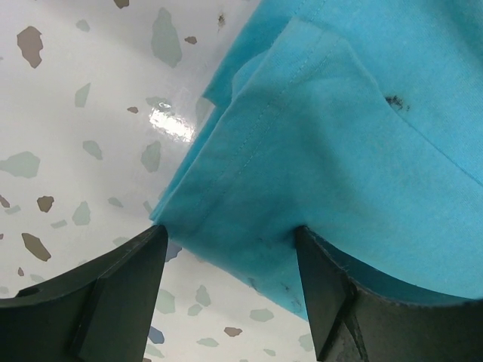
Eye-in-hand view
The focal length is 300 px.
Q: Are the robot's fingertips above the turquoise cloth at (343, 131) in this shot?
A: No
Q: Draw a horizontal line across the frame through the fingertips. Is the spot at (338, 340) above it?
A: No
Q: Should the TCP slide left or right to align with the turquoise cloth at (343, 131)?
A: Right
